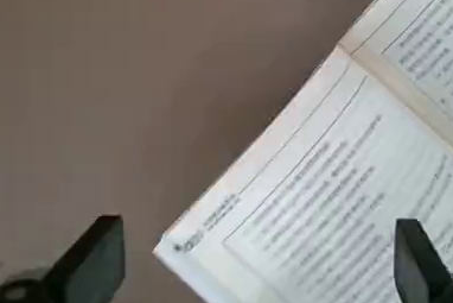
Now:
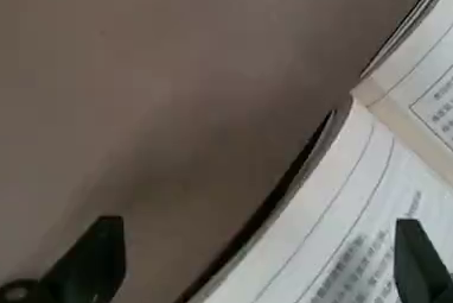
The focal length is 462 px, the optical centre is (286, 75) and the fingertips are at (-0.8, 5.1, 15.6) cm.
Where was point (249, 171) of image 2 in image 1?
[259, 101]
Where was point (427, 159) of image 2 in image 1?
[395, 92]
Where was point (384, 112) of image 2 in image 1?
[362, 56]
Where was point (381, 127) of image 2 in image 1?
[356, 68]
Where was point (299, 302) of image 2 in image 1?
[283, 183]
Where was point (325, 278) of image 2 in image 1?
[301, 169]
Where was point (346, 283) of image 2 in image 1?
[316, 174]
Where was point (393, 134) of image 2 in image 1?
[366, 73]
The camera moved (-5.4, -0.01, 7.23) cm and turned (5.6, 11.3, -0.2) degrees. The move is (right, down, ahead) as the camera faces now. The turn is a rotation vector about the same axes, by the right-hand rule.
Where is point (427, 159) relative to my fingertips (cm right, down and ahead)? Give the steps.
Same point in image 1: (395, 92)
Lens distortion: small
With the camera's turn undone = (395, 92) rotated by (-5.6, -11.3, 0.2) degrees = (302, 137)
Parallax in x = 302 - 427 = -125 px
Pixels from centre = 302 - 286 = 16 px
Depth = (focal length * move right - pixels from centre * move ahead) / parallax = (462 * (-5.4) - 16 * 7.23) / (-125) = (-2494.8 - 115.68) / (-125) = -2610.48 / (-125) = 20.9 cm
Right of the camera = (x - centre x) * depth / focal length = (427 - 286) * 20.9 / 462 = 6.4 cm
Down from the camera = (y - centre y) * depth / focal length = (159 - 75) * 20.9 / 462 = 3.8 cm
From the fingertips = (right, down, depth) - fingertips = (6.4, 3.8, 20.9) - (-0.8, 5.1, 15.6) = (7.2, -1.3, 5.3) cm
Would the fingertips close on that exact spot? no
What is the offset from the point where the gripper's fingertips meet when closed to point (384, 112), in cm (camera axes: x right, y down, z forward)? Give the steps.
Same point in image 1: (362, 56)
Lens distortion: small
With the camera's turn undone = (362, 56) rotated by (-5.6, -11.3, 0.2) degrees = (270, 101)
Parallax in x = 270 - 384 = -114 px
Pixels from centre = 270 - 286 = -16 px
Depth = (focal length * move right - pixels from centre * move ahead) / parallax = (462 * (-5.4) - (-16) * 7.23) / (-114) = (-2494.8 - (-115.68)) / (-114) = -2379.12 / (-114) = 20.9 cm
Right of the camera = (x - centre x) * depth / focal length = (384 - 286) * 20.9 / 462 = 4.4 cm
Down from the camera = (y - centre y) * depth / focal length = (112 - 75) * 20.9 / 462 = 1.7 cm
From the fingertips = (right, down, depth) - fingertips = (4.4, 1.7, 20.9) - (-0.8, 5.1, 15.6) = (5.2, -3.4, 5.3) cm
Would the fingertips close on that exact spot? no
